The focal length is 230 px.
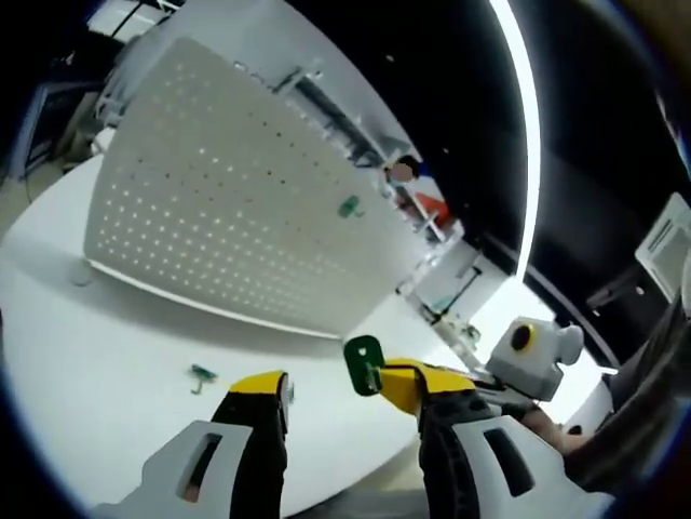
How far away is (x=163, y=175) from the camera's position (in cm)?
21.7

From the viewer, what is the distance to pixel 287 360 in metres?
0.443

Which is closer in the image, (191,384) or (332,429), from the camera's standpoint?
(191,384)

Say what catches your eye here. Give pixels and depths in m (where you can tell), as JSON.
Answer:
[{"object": "pegboard", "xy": [238, 205], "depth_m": 0.305}, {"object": "white table", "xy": [97, 357]}]

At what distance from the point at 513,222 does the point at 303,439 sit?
14.412ft

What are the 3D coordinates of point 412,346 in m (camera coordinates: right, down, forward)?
(0.335, 0.427, 1.113)

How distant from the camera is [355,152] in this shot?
2.950 metres

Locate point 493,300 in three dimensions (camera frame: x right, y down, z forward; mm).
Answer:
(3436, 843, 4617)

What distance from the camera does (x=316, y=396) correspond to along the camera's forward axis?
0.409m

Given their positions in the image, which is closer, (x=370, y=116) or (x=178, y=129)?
(x=178, y=129)

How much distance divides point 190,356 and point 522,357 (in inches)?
16.42

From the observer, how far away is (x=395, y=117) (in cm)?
284.0

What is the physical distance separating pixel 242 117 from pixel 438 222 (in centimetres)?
485.9

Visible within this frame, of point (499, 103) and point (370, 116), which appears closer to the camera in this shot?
point (499, 103)

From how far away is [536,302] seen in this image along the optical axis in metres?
4.043

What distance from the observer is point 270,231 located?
0.361 m

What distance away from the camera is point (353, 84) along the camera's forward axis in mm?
2276

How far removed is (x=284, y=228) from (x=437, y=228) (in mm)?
4396
